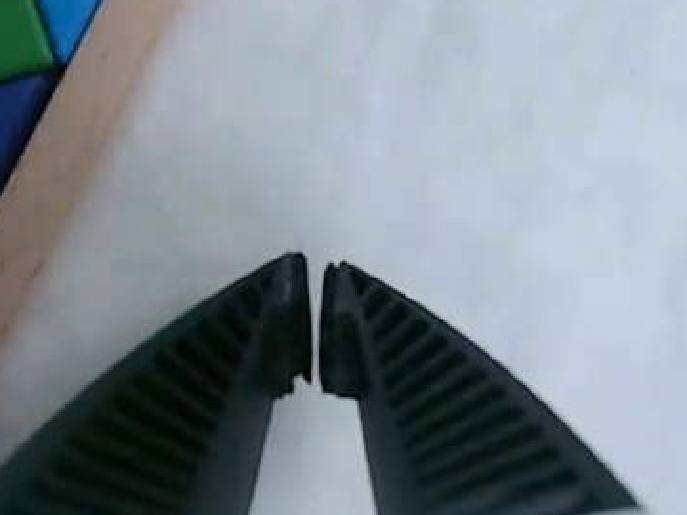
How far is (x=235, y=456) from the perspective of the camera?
10.5 centimetres

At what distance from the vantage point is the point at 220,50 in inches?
5.93

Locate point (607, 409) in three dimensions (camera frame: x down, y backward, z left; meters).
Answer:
(0.028, -0.159, -0.048)

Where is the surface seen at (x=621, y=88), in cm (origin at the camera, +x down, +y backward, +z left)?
(-3.1, -15.7, -5.2)

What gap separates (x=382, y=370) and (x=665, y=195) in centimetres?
7.8

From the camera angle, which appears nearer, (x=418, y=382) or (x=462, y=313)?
(x=418, y=382)

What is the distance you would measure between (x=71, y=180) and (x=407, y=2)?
66 mm

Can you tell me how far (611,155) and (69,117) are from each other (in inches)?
3.77

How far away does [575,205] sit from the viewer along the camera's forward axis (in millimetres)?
157

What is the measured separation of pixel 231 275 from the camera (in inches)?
5.90

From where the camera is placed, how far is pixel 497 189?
0.156 meters

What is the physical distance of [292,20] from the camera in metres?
0.151

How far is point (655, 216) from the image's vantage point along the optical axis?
0.158 m

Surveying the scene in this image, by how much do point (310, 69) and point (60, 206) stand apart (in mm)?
48

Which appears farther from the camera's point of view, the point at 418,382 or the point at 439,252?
the point at 439,252

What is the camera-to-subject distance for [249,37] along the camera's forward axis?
15.2 centimetres

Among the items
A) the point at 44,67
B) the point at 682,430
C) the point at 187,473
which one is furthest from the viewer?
the point at 682,430

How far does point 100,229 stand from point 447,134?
6.3 cm

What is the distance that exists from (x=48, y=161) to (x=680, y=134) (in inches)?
4.43

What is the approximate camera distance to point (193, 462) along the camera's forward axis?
95 mm

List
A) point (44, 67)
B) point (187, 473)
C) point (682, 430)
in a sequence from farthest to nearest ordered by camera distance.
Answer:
1. point (682, 430)
2. point (44, 67)
3. point (187, 473)

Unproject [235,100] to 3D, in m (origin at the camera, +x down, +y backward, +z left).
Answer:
(-0.028, -0.151, 0.019)

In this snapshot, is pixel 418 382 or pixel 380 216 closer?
pixel 418 382
